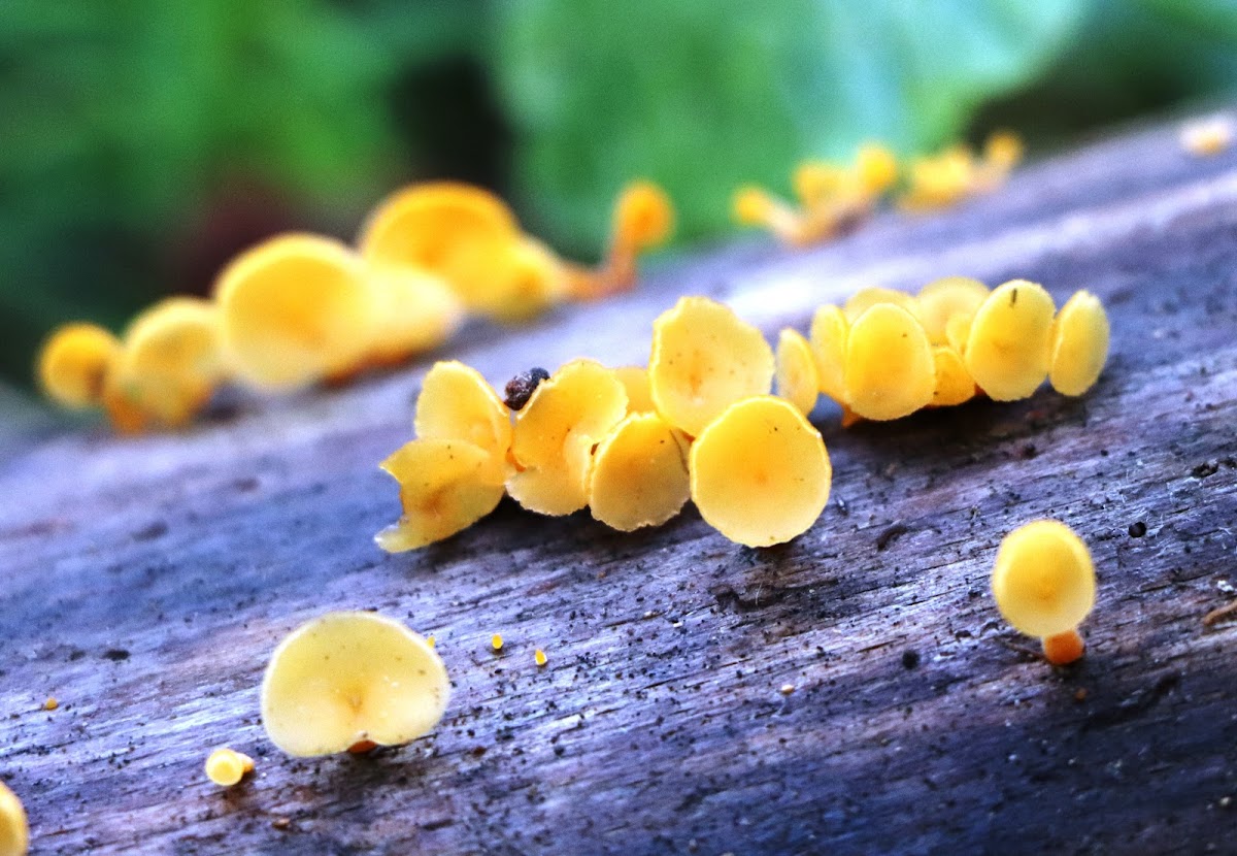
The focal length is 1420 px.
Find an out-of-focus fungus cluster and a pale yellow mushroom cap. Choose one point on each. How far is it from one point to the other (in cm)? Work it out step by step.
Out-of-focus fungus cluster: pixel (339, 305), depth ~ 3.2 cm
Pale yellow mushroom cap: pixel (352, 684), depth ~ 2.0 cm
Offset across the image ~ 0.7 cm
Depth offset = 3.2 - 2.0 = 1.2 cm
Distance = sqrt(offset across the image**2 + depth offset**2) = sqrt(0.7**2 + 1.2**2) = 1.4 cm
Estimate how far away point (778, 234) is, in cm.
3.7
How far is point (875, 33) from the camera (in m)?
0.043
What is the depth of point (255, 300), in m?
0.031
